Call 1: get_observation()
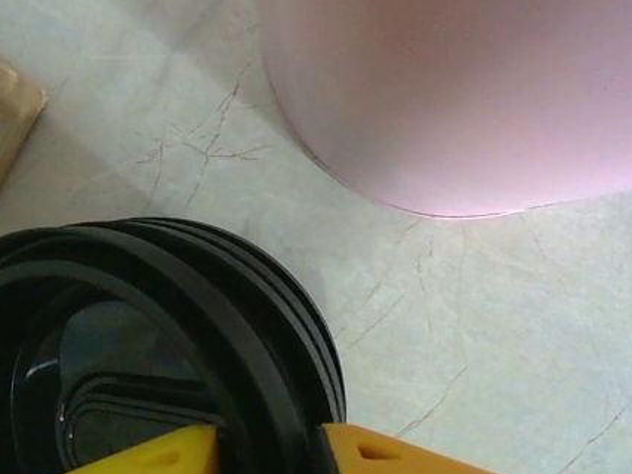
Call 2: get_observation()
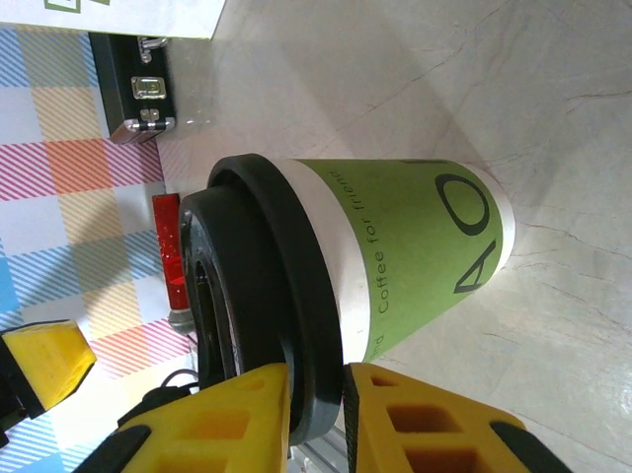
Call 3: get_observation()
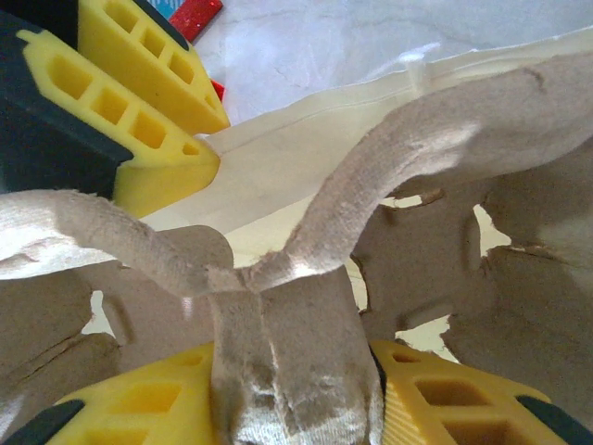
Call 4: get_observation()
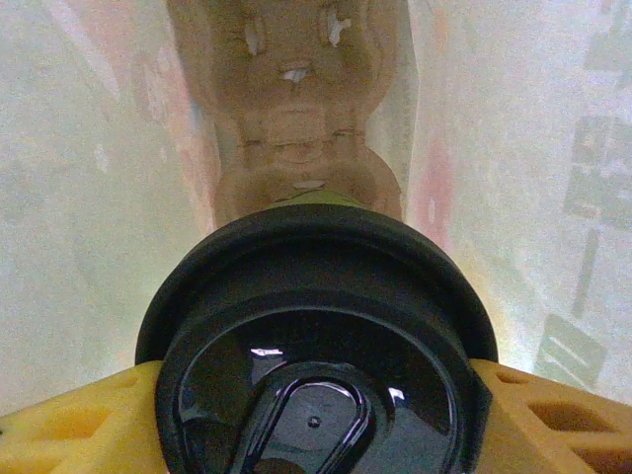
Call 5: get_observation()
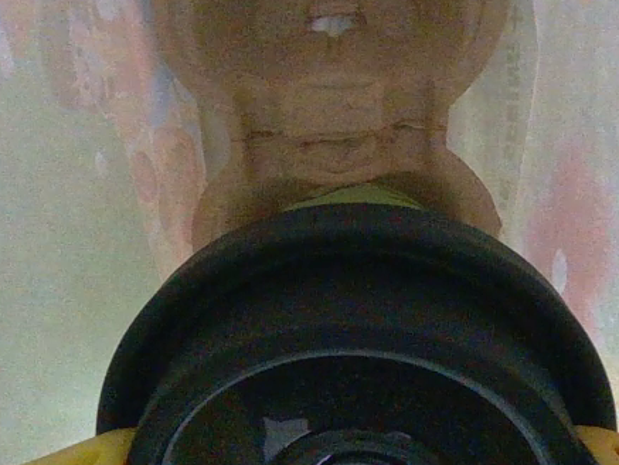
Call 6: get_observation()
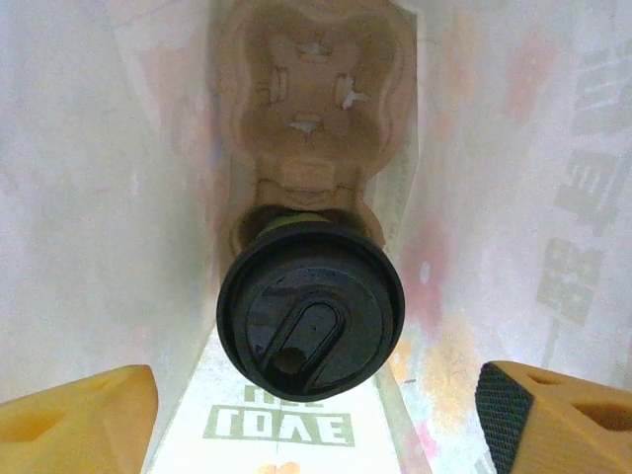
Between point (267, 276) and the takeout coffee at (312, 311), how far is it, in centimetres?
Roughly 2.6 cm
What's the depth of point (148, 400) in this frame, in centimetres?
Roughly 9.0 cm
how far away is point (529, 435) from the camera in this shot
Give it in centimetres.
Roughly 7.3 cm
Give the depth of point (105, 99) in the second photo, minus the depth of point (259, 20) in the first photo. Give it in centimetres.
44.4 cm
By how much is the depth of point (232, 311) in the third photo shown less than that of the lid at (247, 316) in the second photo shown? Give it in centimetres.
2.3 cm
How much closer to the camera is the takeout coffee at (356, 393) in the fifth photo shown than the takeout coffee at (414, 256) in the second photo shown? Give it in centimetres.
5.0 cm
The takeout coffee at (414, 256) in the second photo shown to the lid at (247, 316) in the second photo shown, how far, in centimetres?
Roughly 5.5 cm
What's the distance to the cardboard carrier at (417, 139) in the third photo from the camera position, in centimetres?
Roughly 6.1 cm
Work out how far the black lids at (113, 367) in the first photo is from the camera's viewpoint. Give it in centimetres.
Roughly 11.7 cm
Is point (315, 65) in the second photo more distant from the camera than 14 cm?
Yep
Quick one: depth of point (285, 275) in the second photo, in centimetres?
Roughly 9.5 cm
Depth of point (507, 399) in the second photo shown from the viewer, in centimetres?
Roughly 18.9 cm
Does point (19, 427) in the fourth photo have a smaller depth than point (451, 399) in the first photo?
Yep
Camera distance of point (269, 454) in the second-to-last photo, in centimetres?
Roughly 7.1 cm
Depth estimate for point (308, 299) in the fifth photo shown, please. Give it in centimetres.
Roughly 7.0 cm
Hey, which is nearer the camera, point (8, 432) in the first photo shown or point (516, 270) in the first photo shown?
Point (8, 432) in the first photo shown
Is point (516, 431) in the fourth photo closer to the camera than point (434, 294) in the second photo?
Yep
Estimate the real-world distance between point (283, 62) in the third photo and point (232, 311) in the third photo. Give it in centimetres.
Roughly 44.2 cm
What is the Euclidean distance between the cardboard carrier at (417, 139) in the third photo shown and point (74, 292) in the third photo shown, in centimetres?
Roughly 11.4 cm
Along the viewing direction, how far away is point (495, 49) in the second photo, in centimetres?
Roughly 15.9 cm
